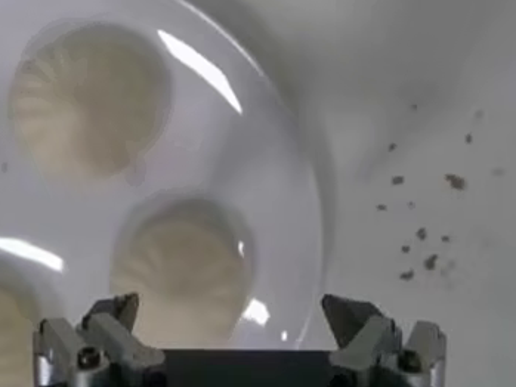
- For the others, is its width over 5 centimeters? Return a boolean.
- true
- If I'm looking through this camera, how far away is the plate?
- 28.6 centimeters
